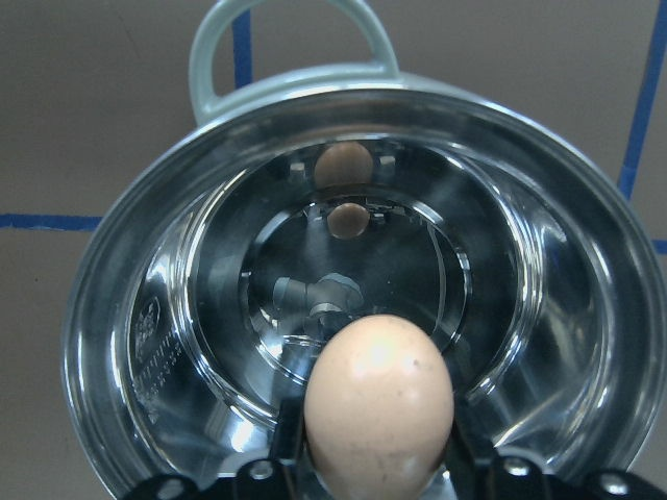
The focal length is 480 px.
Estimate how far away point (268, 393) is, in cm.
29.0
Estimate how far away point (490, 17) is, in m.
0.268
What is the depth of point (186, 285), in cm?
26.6
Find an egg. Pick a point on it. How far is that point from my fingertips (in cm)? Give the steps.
Where the fingertips would meet: pixel (373, 424), depth: about 16.0 cm
Egg: pixel (378, 405), depth: about 12.3 cm
Forward = object depth - fingertip depth = 12.3 - 16.0 = -3.7 cm
Right of the fingertips: about -0.1 cm
Down from the fingertips: about -1.9 cm
Total distance = sqrt(forward^2 + right^2 + down^2) = sqrt((-3.7)^2 + (-0.1)^2 + (-1.9)^2) = 4.2 cm
